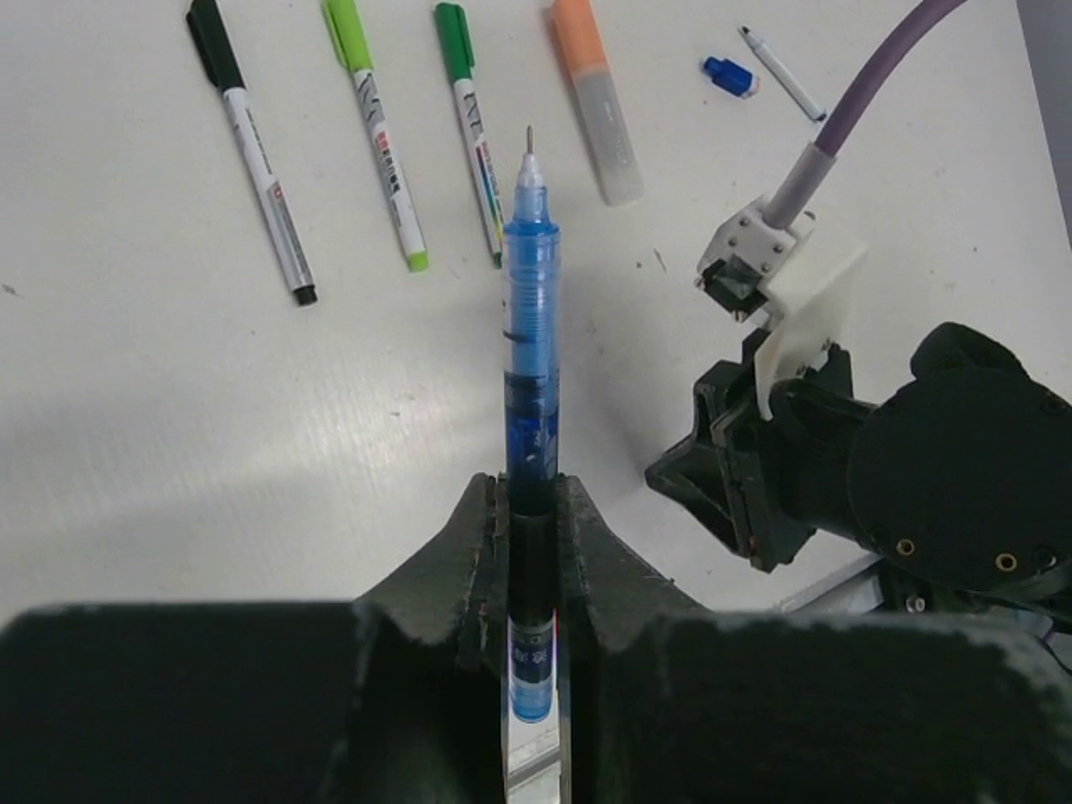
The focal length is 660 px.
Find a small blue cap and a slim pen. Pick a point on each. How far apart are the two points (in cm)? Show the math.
Small blue cap: pixel (727, 76), depth: about 42.2 cm
Slim pen: pixel (783, 74), depth: about 45.2 cm
Offset in the image plane: about 5.0 cm
Depth offset = 45.2 - 42.2 = 3.0 cm
Total distance = sqrt(offset in the image plane^2 + depth offset^2) = sqrt(5.0^2 + 3.0^2) = 5.8 cm
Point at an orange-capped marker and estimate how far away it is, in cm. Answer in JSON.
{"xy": [598, 101], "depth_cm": 37.0}
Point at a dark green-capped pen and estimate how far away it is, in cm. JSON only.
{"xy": [471, 126], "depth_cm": 34.2}
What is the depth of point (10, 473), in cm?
25.3
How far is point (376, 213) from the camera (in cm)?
32.4
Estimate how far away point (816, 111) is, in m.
0.463
